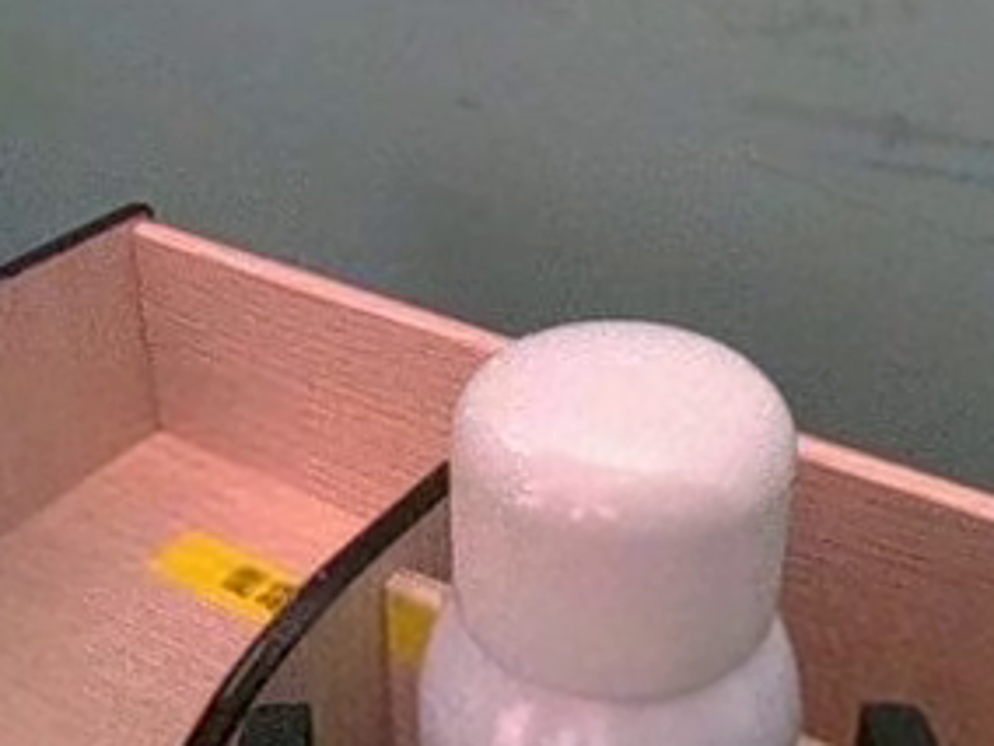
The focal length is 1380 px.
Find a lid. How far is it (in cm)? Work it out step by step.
Location: (621, 446)
Edge pixels: (623, 323), (623, 698)
Size in pixels = 698 − 323 = 375 px
Real size ≈ 4.0 cm
Depth = focal length × real size ÷ size in pixels = 1380 × 4.0 ÷ 375 = 14.7 cm
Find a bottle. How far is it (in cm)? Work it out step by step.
Location: (614, 709)
Edge pixels: (423, 682), (797, 672)
Size in pixels = √((797 − 423)² + (682 − 672)²) = 374 px
Real size ≈ 4.2 cm
Depth = focal length × real size ÷ size in pixels = 1380 × 4.2 ÷ 374 = 15.5 cm
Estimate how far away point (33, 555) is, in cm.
28.9
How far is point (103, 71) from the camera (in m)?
0.427
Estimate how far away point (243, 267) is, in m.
0.287
